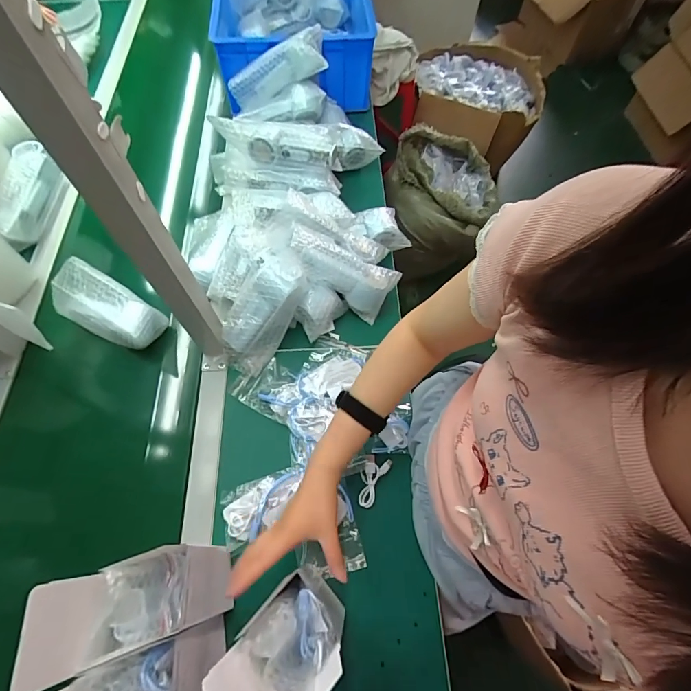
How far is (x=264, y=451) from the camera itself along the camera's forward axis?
575 millimetres

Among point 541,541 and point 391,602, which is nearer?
point 541,541

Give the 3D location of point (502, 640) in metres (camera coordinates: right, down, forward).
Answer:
(0.247, 0.464, 0.604)

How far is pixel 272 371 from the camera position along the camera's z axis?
629mm

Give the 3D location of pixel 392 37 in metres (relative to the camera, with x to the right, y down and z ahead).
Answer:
(0.145, -0.949, 1.181)

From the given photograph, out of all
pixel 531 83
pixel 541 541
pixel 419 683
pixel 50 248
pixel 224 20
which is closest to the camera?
pixel 541 541

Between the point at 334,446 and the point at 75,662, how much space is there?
27.9 cm

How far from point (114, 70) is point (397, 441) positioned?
4.160 ft

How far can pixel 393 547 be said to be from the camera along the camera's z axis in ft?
1.720

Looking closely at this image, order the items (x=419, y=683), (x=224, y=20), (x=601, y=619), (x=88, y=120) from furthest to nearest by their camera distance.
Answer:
(x=224, y=20) > (x=419, y=683) > (x=88, y=120) > (x=601, y=619)

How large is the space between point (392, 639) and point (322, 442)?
0.866ft

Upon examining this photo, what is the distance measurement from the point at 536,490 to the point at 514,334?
10.3 centimetres

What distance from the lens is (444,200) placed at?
4.128 ft

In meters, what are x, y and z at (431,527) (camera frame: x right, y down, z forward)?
(0.107, 0.227, 0.478)

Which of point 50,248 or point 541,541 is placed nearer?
point 541,541

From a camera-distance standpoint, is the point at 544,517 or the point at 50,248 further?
the point at 50,248

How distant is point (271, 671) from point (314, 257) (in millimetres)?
476

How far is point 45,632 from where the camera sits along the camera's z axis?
0.949 feet

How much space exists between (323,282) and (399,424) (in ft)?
0.836

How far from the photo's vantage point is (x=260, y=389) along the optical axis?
61.2 cm

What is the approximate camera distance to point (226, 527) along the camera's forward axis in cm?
51.6

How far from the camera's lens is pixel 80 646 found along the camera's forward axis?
309 millimetres

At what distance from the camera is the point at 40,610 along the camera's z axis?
28.9 centimetres
